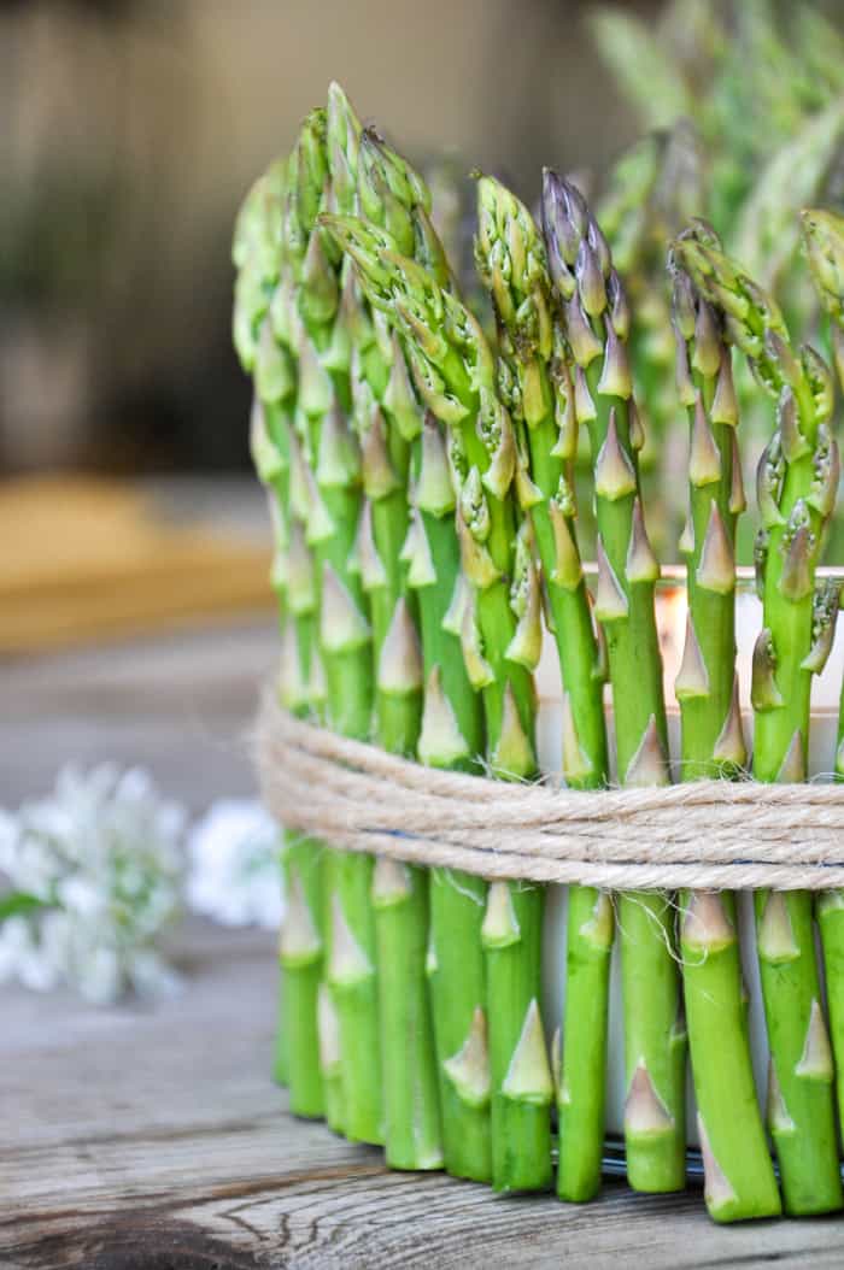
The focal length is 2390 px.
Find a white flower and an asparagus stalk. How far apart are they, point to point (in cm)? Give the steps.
White flower: at (236, 865), depth ~ 54.0 cm
Asparagus stalk: at (444, 703), depth ~ 37.6 cm
Difference across the image ~ 6.1 cm
Depth difference = 54.0 - 37.6 = 16.4 cm
Distance = sqrt(difference across the image**2 + depth difference**2) = sqrt(6.1**2 + 16.4**2) = 17.5 cm
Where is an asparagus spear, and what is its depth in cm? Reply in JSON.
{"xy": [340, 587], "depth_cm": 39.4}
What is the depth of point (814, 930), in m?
0.363
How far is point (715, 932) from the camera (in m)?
0.360
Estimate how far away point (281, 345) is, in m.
0.409
